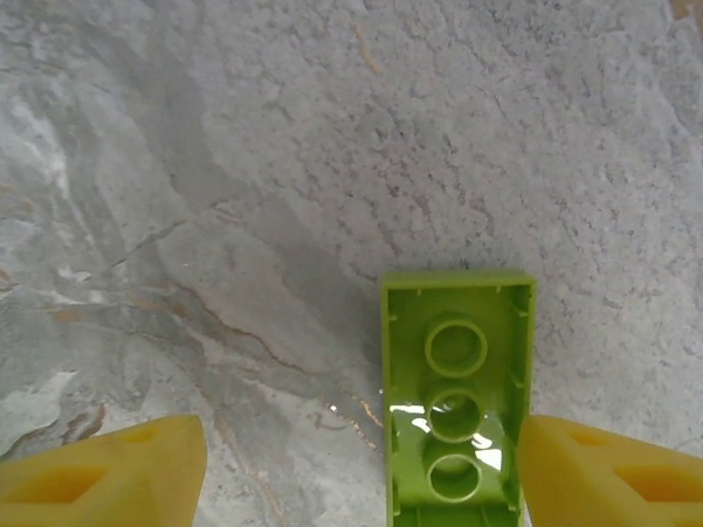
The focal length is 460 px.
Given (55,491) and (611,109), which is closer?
(55,491)

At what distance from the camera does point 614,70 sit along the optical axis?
0.096 m

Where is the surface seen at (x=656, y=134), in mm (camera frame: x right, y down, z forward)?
(66, -28, 98)

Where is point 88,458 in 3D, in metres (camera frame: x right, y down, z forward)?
(-0.041, 0.030, 0.071)

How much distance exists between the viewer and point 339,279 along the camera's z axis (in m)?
0.108

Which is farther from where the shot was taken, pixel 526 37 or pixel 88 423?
pixel 88 423

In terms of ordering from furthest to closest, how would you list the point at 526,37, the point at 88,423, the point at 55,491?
1. the point at 88,423
2. the point at 526,37
3. the point at 55,491

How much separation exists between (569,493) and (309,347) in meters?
0.063

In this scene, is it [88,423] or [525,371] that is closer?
[525,371]

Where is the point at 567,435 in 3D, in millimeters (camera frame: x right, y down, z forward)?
(37, 30, 78)

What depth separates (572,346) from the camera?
109 millimetres

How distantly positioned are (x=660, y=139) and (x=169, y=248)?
0.370 ft

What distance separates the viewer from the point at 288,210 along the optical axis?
4.13 inches

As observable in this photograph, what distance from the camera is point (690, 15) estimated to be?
93mm

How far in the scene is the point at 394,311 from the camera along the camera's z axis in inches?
3.94

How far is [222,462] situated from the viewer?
4.72 inches

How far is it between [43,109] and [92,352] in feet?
0.191

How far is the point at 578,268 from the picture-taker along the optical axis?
105 mm

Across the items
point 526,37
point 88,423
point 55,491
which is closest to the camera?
point 55,491

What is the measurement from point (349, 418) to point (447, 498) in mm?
30

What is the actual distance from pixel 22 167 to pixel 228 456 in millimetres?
86

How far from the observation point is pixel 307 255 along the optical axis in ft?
0.351
